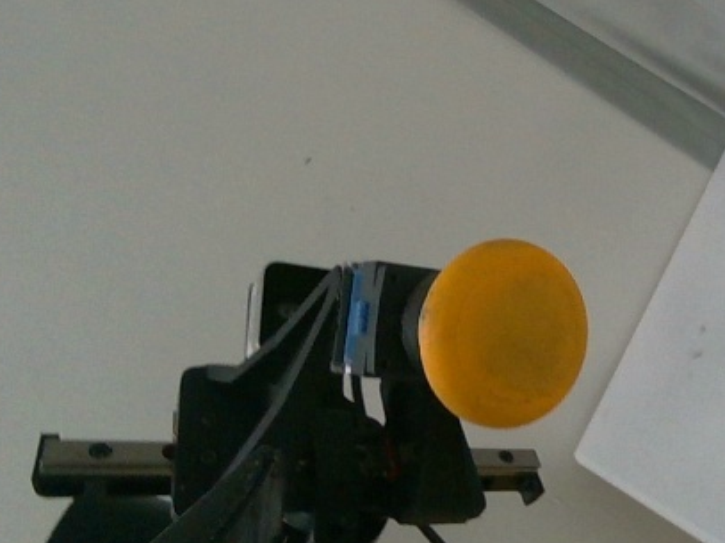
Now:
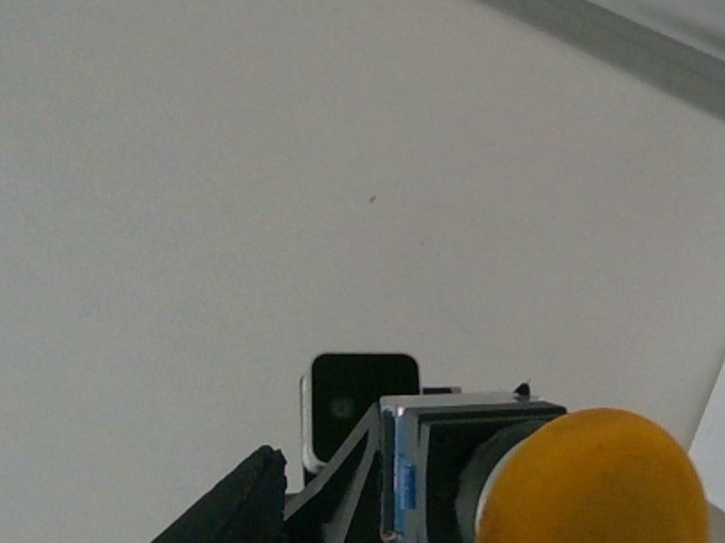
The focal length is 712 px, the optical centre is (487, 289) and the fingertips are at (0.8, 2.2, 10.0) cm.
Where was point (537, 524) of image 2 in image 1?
[467, 305]
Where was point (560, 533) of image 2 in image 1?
[482, 314]
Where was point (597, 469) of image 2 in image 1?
[512, 275]
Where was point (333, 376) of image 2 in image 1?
[283, 283]
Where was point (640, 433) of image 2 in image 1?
[544, 257]
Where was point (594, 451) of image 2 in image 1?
[511, 262]
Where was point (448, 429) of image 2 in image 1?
[398, 270]
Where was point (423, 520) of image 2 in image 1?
[372, 340]
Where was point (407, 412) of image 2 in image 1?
[365, 264]
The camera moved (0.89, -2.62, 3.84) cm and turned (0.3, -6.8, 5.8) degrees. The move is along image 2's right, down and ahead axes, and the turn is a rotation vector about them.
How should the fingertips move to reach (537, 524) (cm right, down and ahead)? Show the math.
Match in image 1: (467, 305)
Lens distortion: small
Without the rotation = (467, 305) rotated by (-0.3, 6.8, -5.8) degrees = (553, 306)
Parallax in y = 306 - 524 = -218 px
Pixels from centre = 306 - 289 = 17 px
Depth = (focal length * move down - pixels from centre * move ahead) / parallax = (712 * (-2.62) - 17 * 3.84) / (-218) = (-1865.44 - 65.28) / (-218) = -1930.72 / (-218) = 8.9 cm
Right of the camera = (x - centre x) * depth / focal length = (537 - 487) * 8.9 / 712 = 0.6 cm
Down from the camera = (y - centre y) * depth / focal length = (524 - 289) * 8.9 / 712 = 2.9 cm
Offset = (right, down, depth) - fingertips = (0.6, 2.9, 8.9) - (0.8, 2.2, 10.0) = (-0.2, 0.7, -1.1) cm
If I closed now, would that point be between the fingertips? yes
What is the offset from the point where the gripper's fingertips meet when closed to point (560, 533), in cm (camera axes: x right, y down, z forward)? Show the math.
Match in image 1: (482, 314)
Lens distortion: small
Without the rotation = (482, 314) rotated by (-0.3, 6.8, -5.8) degrees = (569, 314)
Parallax in y = 314 - 533 = -219 px
Pixels from centre = 314 - 289 = 25 px
Depth = (focal length * move down - pixels from centre * move ahead) / parallax = (712 * (-2.62) - 25 * 3.84) / (-219) = (-1865.44 - 96) / (-219) = -1961.44 / (-219) = 9.0 cm
Right of the camera = (x - centre x) * depth / focal length = (560 - 487) * 9.0 / 712 = 0.9 cm
Down from the camera = (y - centre y) * depth / focal length = (533 - 289) * 9.0 / 712 = 3.1 cm
Offset = (right, down, depth) - fingertips = (0.9, 3.1, 9.0) - (0.8, 2.2, 10.0) = (0.1, 0.9, -1.0) cm
If I closed now, would that point be between the fingertips? yes
